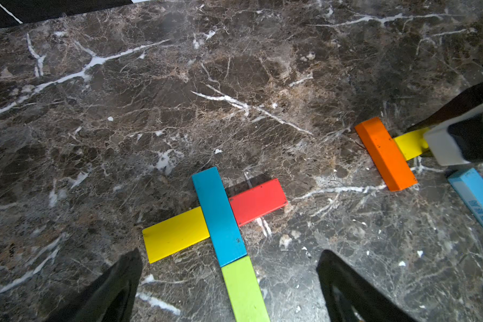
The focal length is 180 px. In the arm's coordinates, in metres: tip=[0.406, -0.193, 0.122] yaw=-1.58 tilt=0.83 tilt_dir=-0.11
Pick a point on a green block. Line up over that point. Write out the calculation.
Green block: at (245, 290)
Going straight down, the gripper lands at: (217, 243)
Offset right in the picture ≈ 0.027 m
Offset up in the picture ≈ -0.038 m
Picture right, in the arm's axes = (cos(yaw), sin(yaw)) = (cos(-1.58), sin(-1.58)) = (-0.009, -1.000)
Picture up, in the arm's axes = (-sin(yaw), cos(yaw)) = (1.000, -0.009)
Move = offset right × picture right + offset up × picture up = 0.027 × (-0.009, -1.000) + (-0.038) × (1.000, -0.009) = (-0.038, -0.027) m
New position = tip + move = (0.406, -0.193) + (-0.038, -0.027) = (0.368, -0.220) m
Distance to move = √((-0.038)² + (-0.027)²) = 0.047 m
Lined up before the move (within 0.02 m)? 0.047 ≥ 0.02, so no
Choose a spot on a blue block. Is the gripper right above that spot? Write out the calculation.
Blue block: at (218, 214)
Going straight down, the gripper lands at: (217, 243)
Offset right in the picture ≈ 0.002 m
Offset up in the picture ≈ 0.026 m
Picture right, in the arm's axes = (cos(yaw), sin(yaw)) = (cos(-1.58), sin(-1.58)) = (-0.009, -1.000)
Picture up, in the arm's axes = (-sin(yaw), cos(yaw)) = (1.000, -0.009)
Move = offset right × picture right + offset up × picture up = 0.002 × (-0.009, -1.000) + 0.026 × (1.000, -0.009) = (0.026, -0.002) m
New position = tip + move = (0.406, -0.193) + (0.026, -0.002) = (0.432, -0.195) m
Distance to move = √(0.026² + (-0.002)²) = 0.026 m
Lined up (within 0.02 m)? 0.026 ≥ 0.02, so no
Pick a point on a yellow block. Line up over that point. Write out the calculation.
Yellow block: at (176, 235)
Going straight down, the gripper lands at: (217, 243)
Offset right in the picture ≈ -0.039 m
Offset up in the picture ≈ 0.008 m
Picture right, in the arm's axes = (cos(yaw), sin(yaw)) = (cos(-1.58), sin(-1.58)) = (-0.009, -1.000)
Picture up, in the arm's axes = (-sin(yaw), cos(yaw)) = (1.000, -0.009)
Move = offset right × picture right + offset up × picture up = -0.039 × (-0.009, -1.000) + 0.008 × (1.000, -0.009) = (0.008, 0.039) m
New position = tip + move = (0.406, -0.193) + (0.008, 0.039) = (0.414, -0.154) m
Distance to move = √(0.008² + 0.039²) = 0.040 m
Lined up before the move (within 0.02 m)? 0.040 ≥ 0.02, so no
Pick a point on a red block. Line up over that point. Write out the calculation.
Red block: at (256, 202)
Going straight down, the gripper lands at: (217, 243)
Offset right in the picture ≈ 0.043 m
Offset up in the picture ≈ 0.037 m
Picture right, in the arm's axes = (cos(yaw), sin(yaw)) = (cos(-1.58), sin(-1.58)) = (-0.009, -1.000)
Picture up, in the arm's axes = (-sin(yaw), cos(yaw)) = (1.000, -0.009)
Move = offset right × picture right + offset up × picture up = 0.043 × (-0.009, -1.000) + 0.037 × (1.000, -0.009) = (0.037, -0.043) m
New position = tip + move = (0.406, -0.193) + (0.037, -0.043) = (0.443, -0.236) m
Distance to move = √(0.037² + (-0.043)²) = 0.057 m
Lined up before the move (within 0.02 m)? 0.057 ≥ 0.02, so no
